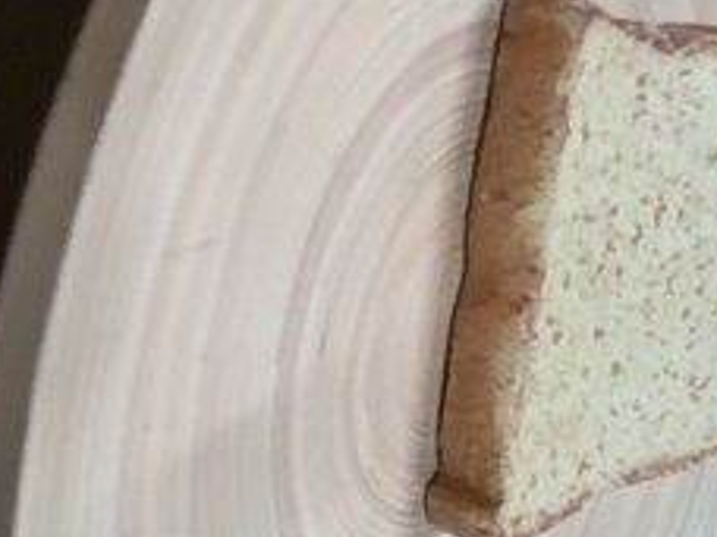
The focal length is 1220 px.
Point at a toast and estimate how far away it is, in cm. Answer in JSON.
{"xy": [649, 259], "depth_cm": 27.8}
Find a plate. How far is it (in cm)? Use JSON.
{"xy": [240, 384], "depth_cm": 19.8}
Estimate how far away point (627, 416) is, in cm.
28.5
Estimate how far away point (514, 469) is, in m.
0.250
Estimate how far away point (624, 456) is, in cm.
28.7
